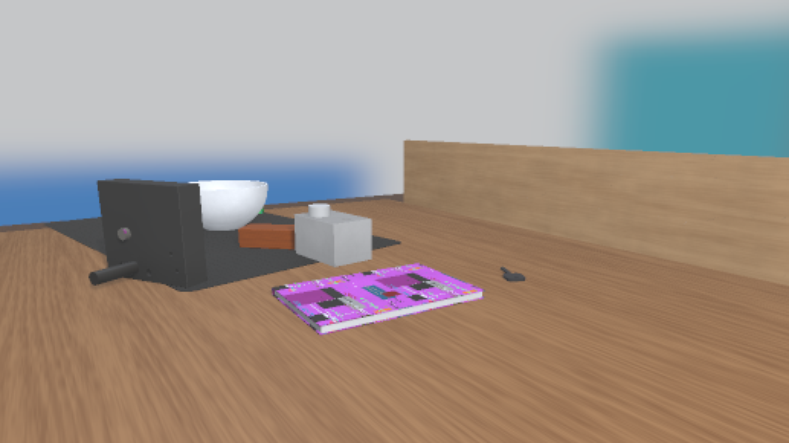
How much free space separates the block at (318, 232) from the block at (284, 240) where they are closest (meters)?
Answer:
Around 0.02m
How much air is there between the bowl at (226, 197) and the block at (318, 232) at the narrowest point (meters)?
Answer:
Around 0.17m
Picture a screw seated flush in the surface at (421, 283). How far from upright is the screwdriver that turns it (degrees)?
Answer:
Around 0 degrees
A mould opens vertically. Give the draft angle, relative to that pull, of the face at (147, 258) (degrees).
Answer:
Around 0 degrees
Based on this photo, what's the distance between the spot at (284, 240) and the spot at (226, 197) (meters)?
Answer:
Around 0.16m
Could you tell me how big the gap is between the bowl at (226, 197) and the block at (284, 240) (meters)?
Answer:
Around 0.07m
